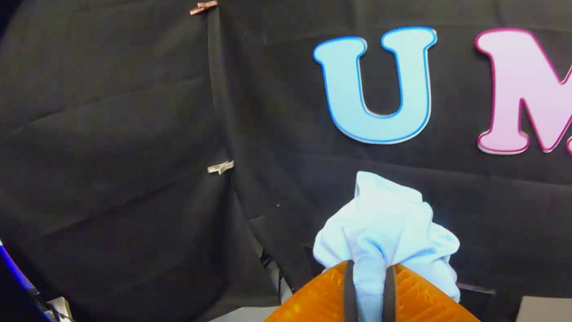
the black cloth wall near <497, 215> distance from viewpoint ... 490mm
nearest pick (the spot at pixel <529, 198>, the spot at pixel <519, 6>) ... The spot at pixel <519, 6>
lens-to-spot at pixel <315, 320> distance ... 83mm
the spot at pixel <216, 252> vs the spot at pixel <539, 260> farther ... The spot at pixel <216, 252>
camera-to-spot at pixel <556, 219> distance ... 372mm
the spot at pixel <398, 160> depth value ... 636mm
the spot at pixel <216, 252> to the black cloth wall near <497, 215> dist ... 1094mm
